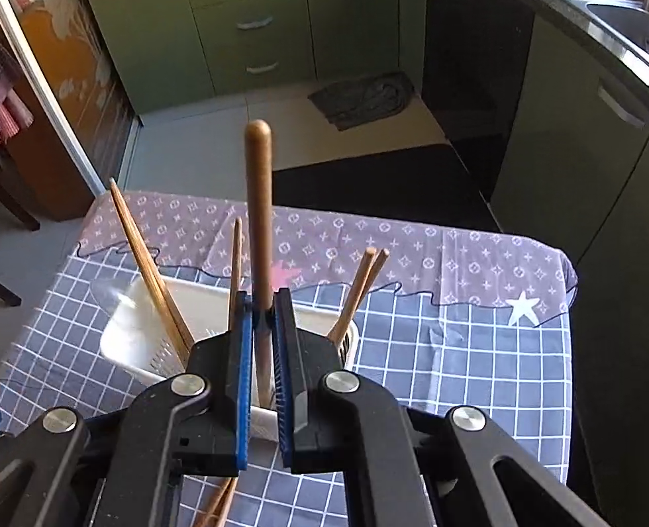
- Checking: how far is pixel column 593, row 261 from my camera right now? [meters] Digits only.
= 0.78
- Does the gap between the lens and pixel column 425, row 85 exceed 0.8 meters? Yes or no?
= yes
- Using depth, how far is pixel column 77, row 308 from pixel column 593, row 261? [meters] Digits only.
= 0.97
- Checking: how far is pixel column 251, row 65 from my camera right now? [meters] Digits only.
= 1.63
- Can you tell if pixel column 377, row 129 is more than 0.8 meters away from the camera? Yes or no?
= yes
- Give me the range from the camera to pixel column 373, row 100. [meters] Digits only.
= 1.74
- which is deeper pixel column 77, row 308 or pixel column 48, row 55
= pixel column 48, row 55
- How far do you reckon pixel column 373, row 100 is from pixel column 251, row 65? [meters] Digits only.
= 0.57
